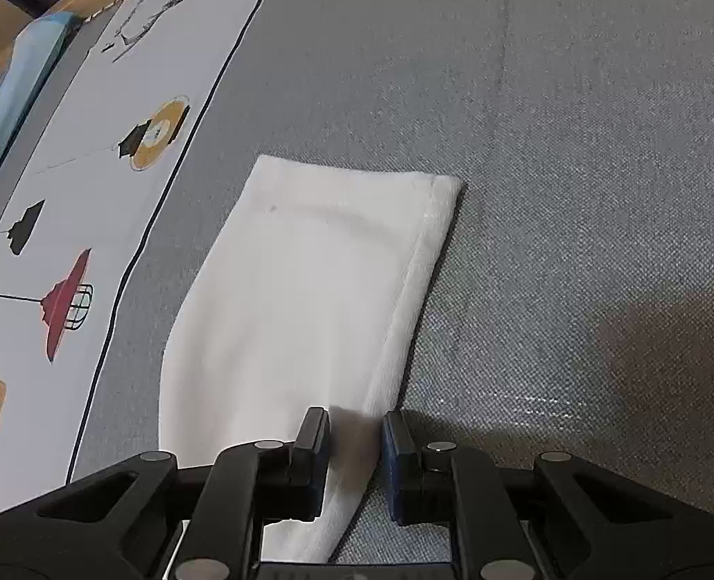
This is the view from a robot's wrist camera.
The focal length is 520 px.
closer to viewer the spot at pixel column 573, row 42 vs the spot at pixel column 644, row 206:
the spot at pixel column 644, row 206
camera-to-spot at pixel column 703, row 244 distance:
13.4 centimetres
the spot at pixel column 664, row 27 camera range:
17.1 centimetres
the spot at pixel column 29, row 80 distance to camera:
59.0 centimetres
the spot at pixel column 293, row 172 distance from viewpoint:
23.0 centimetres
d(the spot at pixel column 644, row 206, the spot at pixel column 29, row 80):
76.4 centimetres
